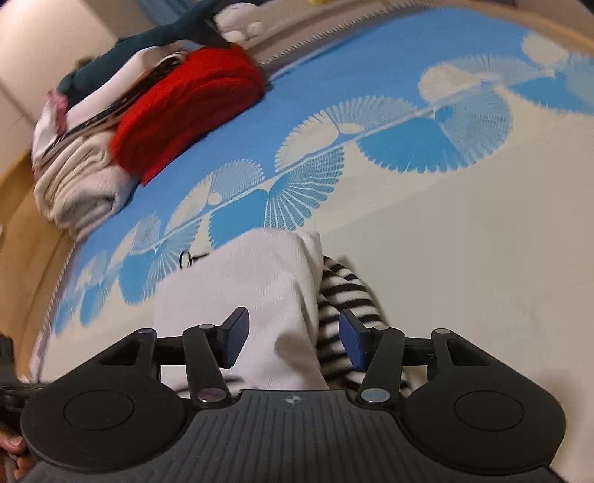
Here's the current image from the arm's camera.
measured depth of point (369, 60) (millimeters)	591
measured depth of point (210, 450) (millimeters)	39
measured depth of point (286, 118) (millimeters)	605
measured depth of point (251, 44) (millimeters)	1018
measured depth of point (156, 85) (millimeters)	736
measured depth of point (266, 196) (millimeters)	460
